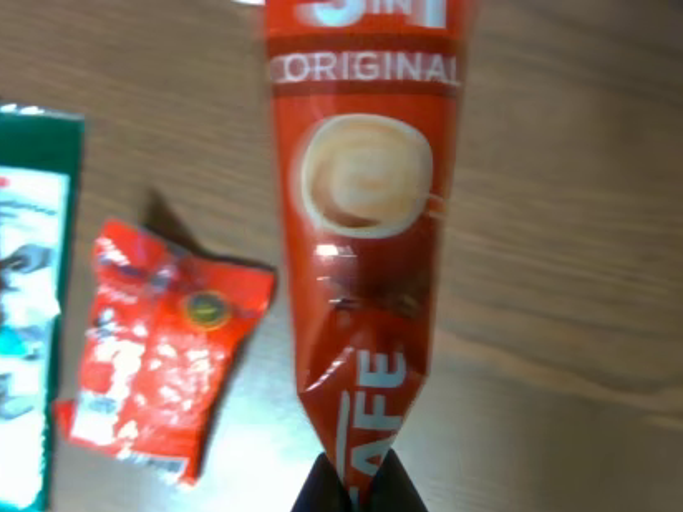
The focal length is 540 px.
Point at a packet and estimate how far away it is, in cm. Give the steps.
Pixel: (181, 304)
Edge pixels: (121, 457), (188, 253)
Apparent size = √((188 - 121)² + (457 - 253)²) = 215 px
Physical size ≈ 14.1 cm
Depth = focal length × physical size / apparent size = 540 × 14.1 / 215 = 35.4 cm
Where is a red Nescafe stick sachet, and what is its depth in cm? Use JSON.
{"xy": [367, 57], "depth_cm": 6.7}
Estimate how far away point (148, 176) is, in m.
0.371
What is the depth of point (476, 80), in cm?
33.9
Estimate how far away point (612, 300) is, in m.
0.342
